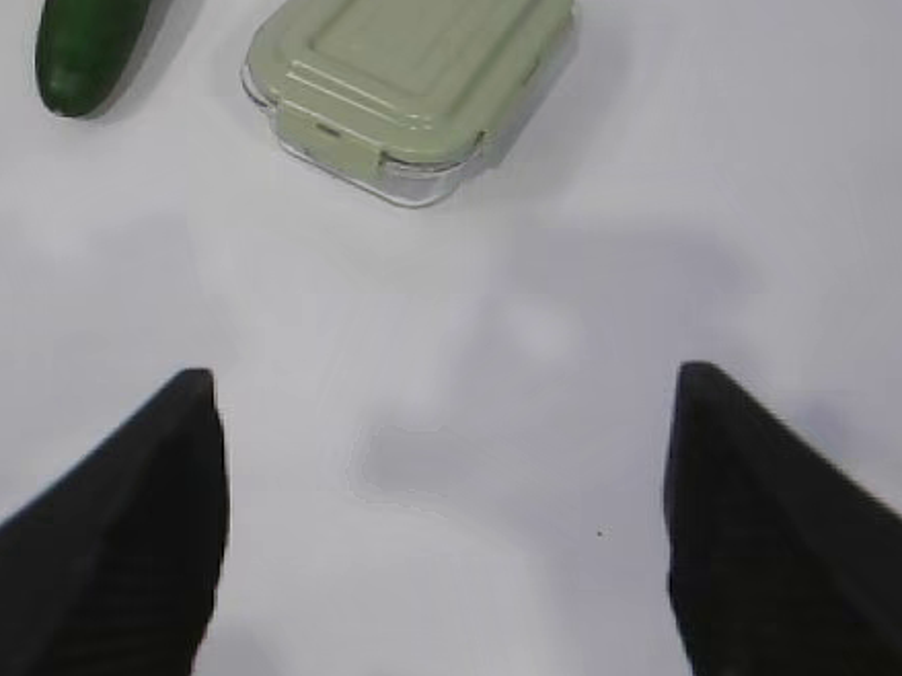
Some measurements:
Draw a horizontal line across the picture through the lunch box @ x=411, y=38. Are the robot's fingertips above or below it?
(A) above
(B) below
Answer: (B) below
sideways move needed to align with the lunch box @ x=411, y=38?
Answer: left 0.7 centimetres
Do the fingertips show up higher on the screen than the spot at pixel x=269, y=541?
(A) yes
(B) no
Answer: (A) yes
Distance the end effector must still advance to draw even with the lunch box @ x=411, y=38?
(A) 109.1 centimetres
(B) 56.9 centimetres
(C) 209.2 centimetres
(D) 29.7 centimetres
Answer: (D) 29.7 centimetres
